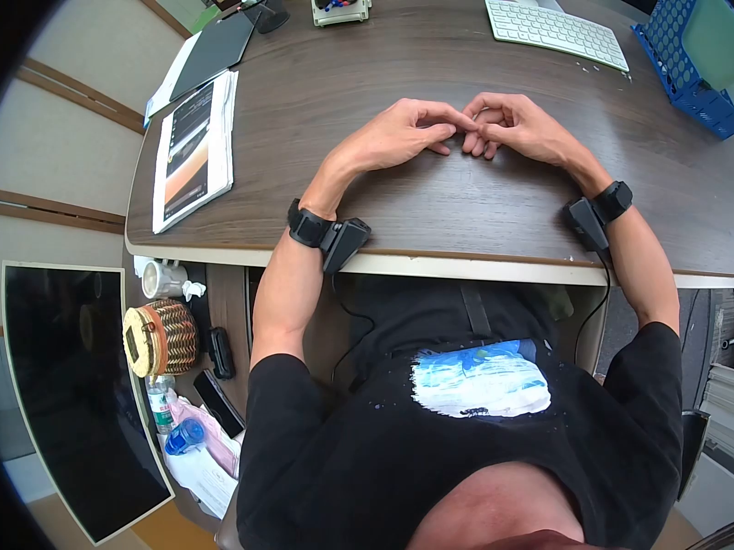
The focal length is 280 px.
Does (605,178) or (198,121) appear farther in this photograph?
(198,121)

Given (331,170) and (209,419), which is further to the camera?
(209,419)

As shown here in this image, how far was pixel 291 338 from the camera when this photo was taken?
13.66 inches

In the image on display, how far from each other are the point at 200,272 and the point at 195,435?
0.40 m

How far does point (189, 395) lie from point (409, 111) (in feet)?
2.48

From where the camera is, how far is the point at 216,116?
42.1cm

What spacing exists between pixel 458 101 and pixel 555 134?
16.5 centimetres

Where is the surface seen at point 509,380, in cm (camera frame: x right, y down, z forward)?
(15.1, 11.4, 26.0)

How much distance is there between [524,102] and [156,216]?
648 mm

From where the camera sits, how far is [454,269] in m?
0.33

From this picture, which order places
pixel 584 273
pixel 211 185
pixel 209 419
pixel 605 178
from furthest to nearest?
pixel 209 419 → pixel 211 185 → pixel 584 273 → pixel 605 178

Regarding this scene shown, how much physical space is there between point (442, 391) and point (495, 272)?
0.510 feet

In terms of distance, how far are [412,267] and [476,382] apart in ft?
0.52

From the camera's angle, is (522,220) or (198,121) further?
(198,121)

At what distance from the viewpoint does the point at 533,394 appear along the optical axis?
0.24m

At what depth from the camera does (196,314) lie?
0.56 metres

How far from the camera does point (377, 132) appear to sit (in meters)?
0.27

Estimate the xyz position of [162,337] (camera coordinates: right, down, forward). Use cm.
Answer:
(-41.4, 12.1, 44.7)

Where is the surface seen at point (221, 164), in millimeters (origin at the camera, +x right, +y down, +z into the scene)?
(-248, -185, 403)

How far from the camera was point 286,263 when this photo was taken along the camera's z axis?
0.31 meters

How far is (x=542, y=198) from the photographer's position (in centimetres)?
29.8

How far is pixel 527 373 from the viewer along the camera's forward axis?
0.26 m

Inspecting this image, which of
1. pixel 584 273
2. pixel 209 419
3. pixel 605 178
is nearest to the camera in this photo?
pixel 605 178
